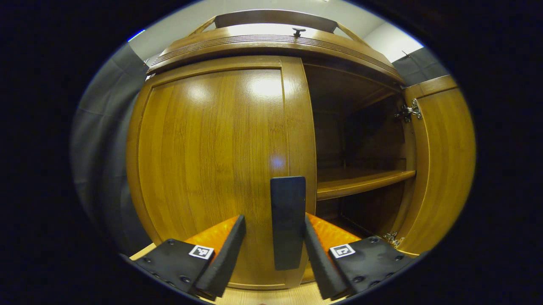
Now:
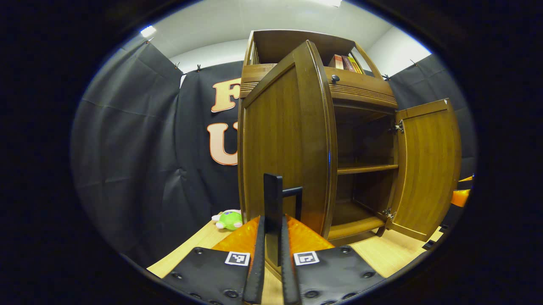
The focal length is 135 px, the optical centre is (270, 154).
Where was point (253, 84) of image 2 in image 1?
[175, 53]
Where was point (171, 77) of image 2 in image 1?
[137, 74]
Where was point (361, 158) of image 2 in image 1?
[352, 161]
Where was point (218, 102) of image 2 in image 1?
hidden
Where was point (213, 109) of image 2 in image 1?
hidden
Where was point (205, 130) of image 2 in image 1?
hidden
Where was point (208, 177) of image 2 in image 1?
hidden
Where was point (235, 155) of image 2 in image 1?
hidden
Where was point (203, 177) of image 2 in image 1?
hidden
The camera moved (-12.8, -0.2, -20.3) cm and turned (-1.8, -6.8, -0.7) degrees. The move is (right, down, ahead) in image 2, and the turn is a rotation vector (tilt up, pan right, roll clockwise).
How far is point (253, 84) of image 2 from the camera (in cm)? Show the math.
Match in image 1: (175, 53)
Lens distortion: too large to triangulate
Depth by eye ≈ 35.1 cm
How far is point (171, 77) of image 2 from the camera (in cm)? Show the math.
Match in image 1: (137, 74)
Lens distortion: too large to triangulate
Depth by eye ≈ 71.9 cm
